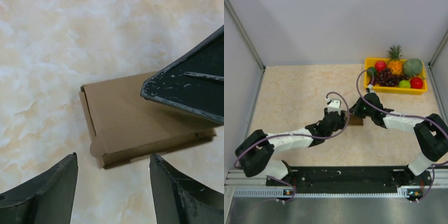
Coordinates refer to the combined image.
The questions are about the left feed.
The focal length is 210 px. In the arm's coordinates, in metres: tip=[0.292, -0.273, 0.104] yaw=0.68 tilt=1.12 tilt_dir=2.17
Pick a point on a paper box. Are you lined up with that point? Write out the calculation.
Paper box: at (136, 123)
Spot straight below the gripper: (100, 168)
Gap right in the picture ~ 0.018 m
Gap up in the picture ~ 0.027 m
Picture right, in the arm's axes = (cos(yaw), sin(yaw)) = (cos(0.68), sin(0.68)) = (0.778, 0.629)
Picture up, in the arm's axes = (-sin(yaw), cos(yaw)) = (-0.629, 0.778)
Move = gap right * picture right + gap up * picture up = 0.018 * (0.778, 0.629) + 0.027 * (-0.629, 0.778) = (-0.003, 0.032) m
Goal = tip + move = (0.292, -0.273) + (-0.003, 0.032) = (0.289, -0.241) m
Distance to move = sqrt((-0.003)**2 + 0.032**2) = 0.032 m
Lined up (within 0.02 m)? 0.032 >= 0.02, so no
